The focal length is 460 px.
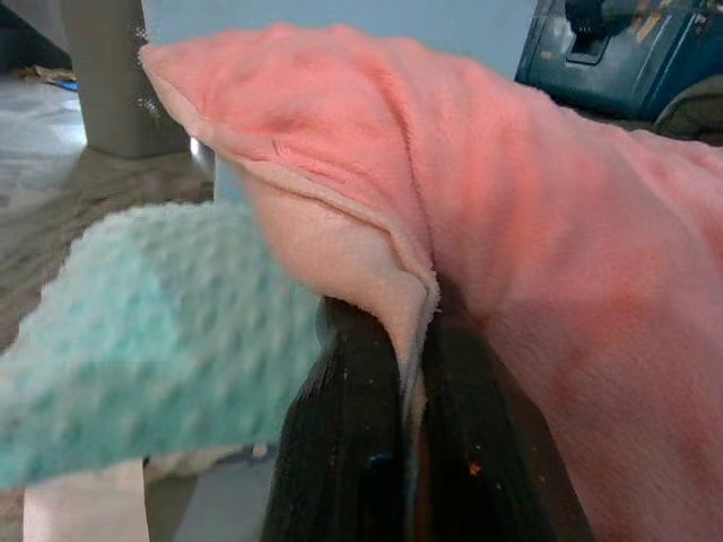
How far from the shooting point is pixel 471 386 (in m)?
0.07

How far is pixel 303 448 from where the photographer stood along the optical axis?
0.198 ft

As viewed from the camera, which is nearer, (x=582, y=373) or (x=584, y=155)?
(x=582, y=373)

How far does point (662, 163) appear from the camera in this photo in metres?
0.14

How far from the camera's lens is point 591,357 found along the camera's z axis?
93mm

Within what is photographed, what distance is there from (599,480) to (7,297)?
1.03m

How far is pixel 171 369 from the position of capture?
21.7 centimetres

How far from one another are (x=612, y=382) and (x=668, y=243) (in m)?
0.04

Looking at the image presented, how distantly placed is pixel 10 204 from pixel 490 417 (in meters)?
1.40

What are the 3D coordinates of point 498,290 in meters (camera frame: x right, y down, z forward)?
(0.029, 0.004, 0.101)

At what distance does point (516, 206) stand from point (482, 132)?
0.068ft

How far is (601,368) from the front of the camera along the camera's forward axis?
0.301 feet

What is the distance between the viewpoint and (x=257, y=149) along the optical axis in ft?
0.34

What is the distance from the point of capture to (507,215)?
104 mm

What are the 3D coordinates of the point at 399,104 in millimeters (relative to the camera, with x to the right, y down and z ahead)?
(8, -40, 111)

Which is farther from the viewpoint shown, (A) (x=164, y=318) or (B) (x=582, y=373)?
(A) (x=164, y=318)

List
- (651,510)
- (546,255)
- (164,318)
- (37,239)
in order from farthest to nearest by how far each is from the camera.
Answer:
(37,239), (164,318), (546,255), (651,510)

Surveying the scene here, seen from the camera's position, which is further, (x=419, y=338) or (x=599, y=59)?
(x=599, y=59)

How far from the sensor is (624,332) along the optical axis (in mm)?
94

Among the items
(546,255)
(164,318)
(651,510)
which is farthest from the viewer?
(164,318)

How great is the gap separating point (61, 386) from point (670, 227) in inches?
9.19

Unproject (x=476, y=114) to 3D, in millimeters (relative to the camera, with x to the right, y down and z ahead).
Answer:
(27, -39, 114)

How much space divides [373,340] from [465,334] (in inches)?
0.59
